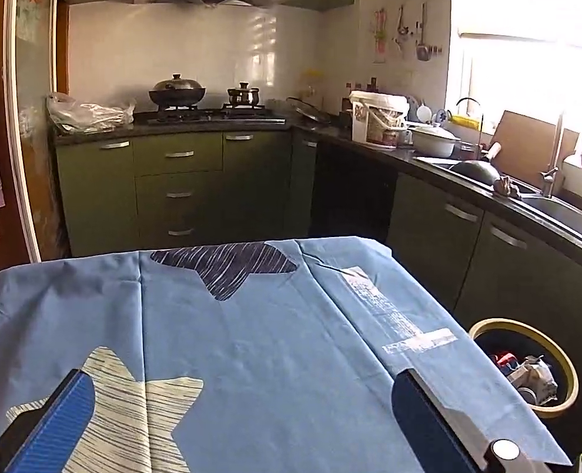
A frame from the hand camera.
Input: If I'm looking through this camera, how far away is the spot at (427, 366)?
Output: about 39.9cm
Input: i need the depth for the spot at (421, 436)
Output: about 8.6cm
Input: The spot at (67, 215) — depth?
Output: about 164.0cm
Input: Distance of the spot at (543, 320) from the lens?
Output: about 74.8cm
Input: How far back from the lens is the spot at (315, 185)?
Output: about 182.3cm
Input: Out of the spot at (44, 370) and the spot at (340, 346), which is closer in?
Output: the spot at (44, 370)
